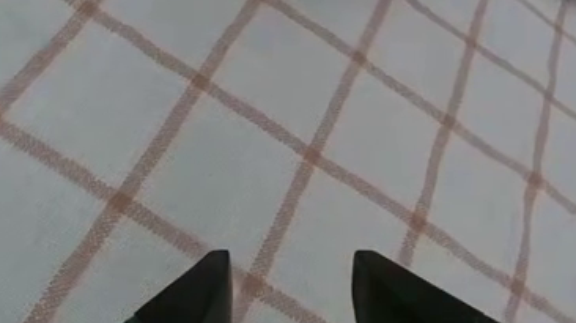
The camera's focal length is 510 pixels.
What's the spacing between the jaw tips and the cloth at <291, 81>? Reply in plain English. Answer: Measured from the fingertips, the cloth at <291, 81> is 14.4 centimeters away.
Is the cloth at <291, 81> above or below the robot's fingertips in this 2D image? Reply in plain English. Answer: The cloth at <291, 81> appears above the robot's fingertips in the 2D image.
